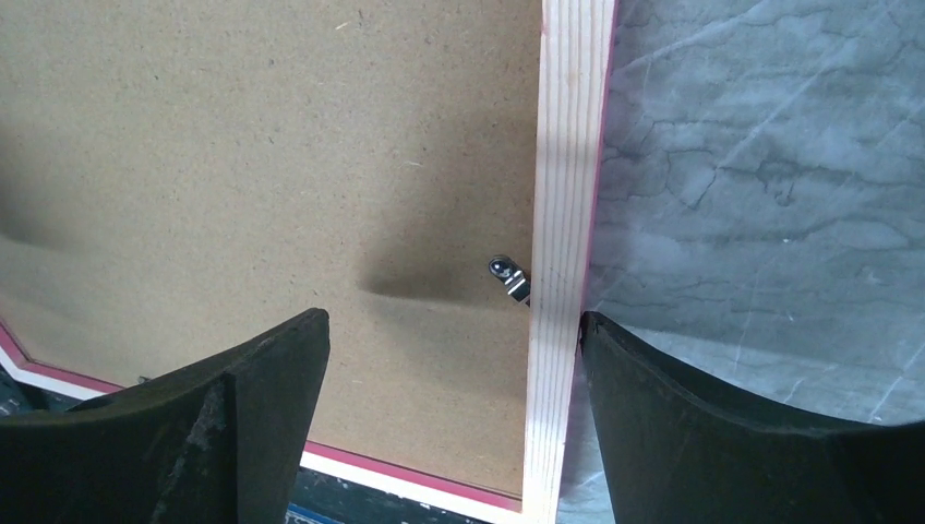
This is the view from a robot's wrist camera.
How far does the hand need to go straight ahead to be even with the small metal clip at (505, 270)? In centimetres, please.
1.4 centimetres

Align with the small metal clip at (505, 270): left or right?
right

